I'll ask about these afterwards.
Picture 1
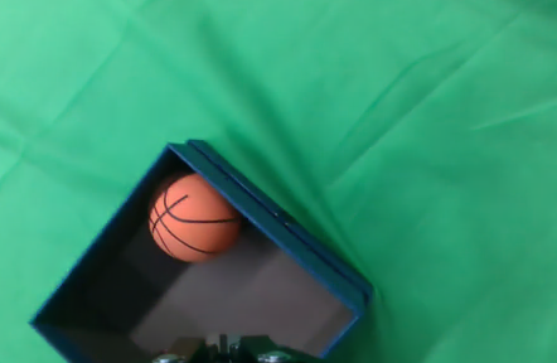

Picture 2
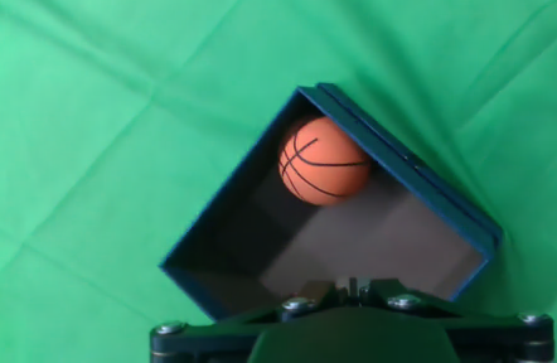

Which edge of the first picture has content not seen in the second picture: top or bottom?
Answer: top
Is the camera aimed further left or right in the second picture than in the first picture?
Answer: left
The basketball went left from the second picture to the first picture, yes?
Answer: yes
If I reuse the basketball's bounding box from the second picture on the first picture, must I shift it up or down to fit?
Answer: down
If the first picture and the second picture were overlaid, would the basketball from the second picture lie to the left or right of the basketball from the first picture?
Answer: right
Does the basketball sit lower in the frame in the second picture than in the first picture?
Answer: no
